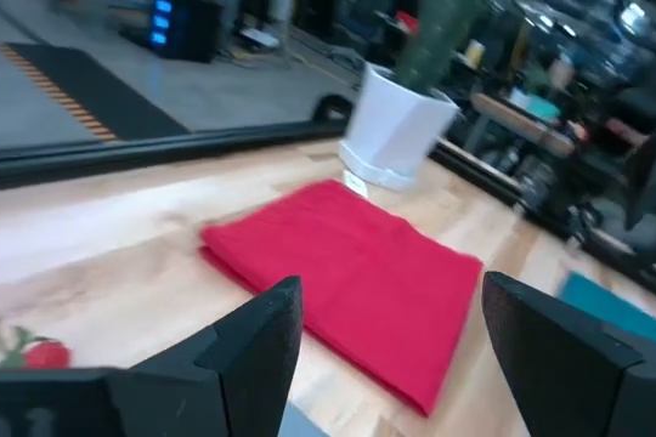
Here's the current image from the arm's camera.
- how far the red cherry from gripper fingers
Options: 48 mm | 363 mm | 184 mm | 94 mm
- 184 mm
